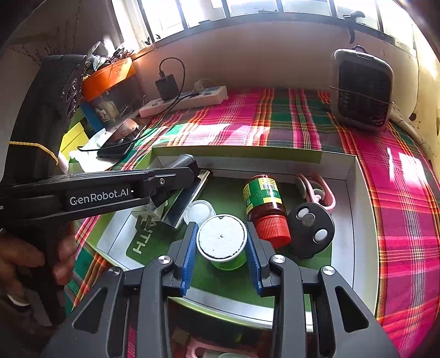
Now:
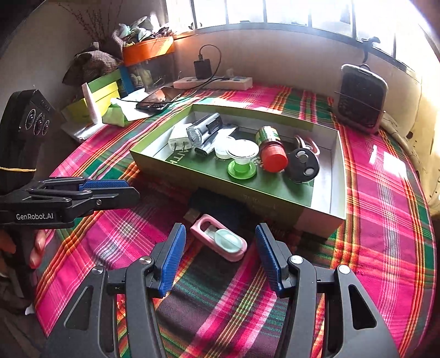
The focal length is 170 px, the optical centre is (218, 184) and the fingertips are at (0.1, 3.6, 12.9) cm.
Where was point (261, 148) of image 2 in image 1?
[253, 216]
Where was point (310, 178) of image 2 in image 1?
[324, 245]
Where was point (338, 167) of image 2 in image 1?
[361, 211]
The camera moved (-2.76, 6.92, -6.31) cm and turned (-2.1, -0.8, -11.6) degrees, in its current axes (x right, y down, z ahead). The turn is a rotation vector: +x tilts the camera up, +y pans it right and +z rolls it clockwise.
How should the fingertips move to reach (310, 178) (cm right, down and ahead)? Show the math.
Same point in image 1: (324, 245)
Lens distortion: too large to triangulate
Depth by eye: about 15.8 cm
Right of the camera: about 9.6 cm
Down from the camera: about -0.7 cm
From the fingertips = (right, down, depth) - fingertips = (9.6, -0.7, 15.8) - (0.1, 3.6, 12.9) = (9.5, -4.3, 2.9) cm
Between the fingers? no
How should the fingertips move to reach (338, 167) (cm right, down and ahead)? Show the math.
Same point in image 1: (361, 211)
Lens distortion: too large to triangulate
Depth by eye: about 15.9 cm
Right of the camera: about 13.7 cm
Down from the camera: about -2.0 cm
From the fingertips = (right, down, depth) - fingertips = (13.7, -2.0, 15.9) - (0.1, 3.6, 12.9) = (13.6, -5.6, 3.0) cm
Between the fingers? no
